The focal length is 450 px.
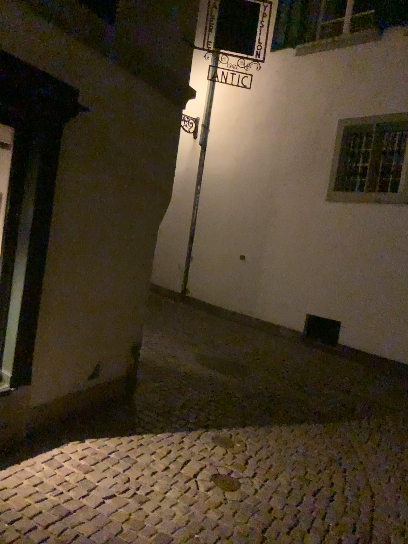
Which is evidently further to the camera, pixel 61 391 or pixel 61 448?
pixel 61 391

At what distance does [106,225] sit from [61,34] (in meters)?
1.40

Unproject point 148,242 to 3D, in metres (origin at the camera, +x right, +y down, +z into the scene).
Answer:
(-0.51, -0.22, 4.26)

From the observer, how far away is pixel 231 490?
9.76ft

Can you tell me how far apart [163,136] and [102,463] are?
9.17 feet

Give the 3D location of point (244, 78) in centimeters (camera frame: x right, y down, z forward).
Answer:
(41, -186, 451)

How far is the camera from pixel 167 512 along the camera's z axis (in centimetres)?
265

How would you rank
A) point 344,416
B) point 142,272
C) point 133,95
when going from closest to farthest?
point 133,95
point 142,272
point 344,416

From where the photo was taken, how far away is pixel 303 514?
2.86 m

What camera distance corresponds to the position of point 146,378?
4.76 metres

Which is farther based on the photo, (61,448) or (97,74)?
(97,74)

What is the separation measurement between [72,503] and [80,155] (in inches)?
90.1

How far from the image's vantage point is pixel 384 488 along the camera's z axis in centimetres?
338

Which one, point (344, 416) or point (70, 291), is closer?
point (70, 291)

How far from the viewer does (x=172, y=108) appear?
13.9 ft

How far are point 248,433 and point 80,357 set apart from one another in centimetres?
156

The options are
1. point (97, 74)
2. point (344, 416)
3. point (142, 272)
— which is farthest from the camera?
point (344, 416)

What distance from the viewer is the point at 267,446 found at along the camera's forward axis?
3.72 metres

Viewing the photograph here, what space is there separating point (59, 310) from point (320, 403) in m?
3.02

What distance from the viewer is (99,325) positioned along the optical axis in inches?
151

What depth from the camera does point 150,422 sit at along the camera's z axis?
3.77 meters

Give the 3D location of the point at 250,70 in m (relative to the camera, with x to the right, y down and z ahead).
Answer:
(0.47, -1.94, 4.50)

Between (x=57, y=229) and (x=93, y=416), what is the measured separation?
1559mm
